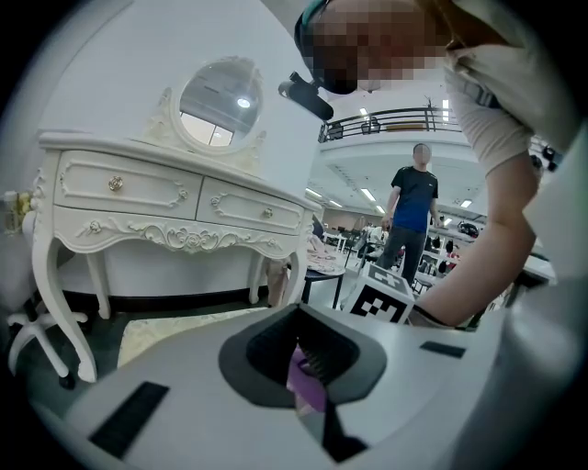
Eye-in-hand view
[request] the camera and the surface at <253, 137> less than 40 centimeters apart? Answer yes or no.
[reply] no
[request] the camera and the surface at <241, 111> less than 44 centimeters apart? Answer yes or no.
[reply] no
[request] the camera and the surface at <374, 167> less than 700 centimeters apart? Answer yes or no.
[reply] yes
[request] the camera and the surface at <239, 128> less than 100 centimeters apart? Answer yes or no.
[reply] yes
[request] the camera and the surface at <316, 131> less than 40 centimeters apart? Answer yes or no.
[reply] no
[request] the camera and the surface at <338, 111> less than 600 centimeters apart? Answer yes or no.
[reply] yes
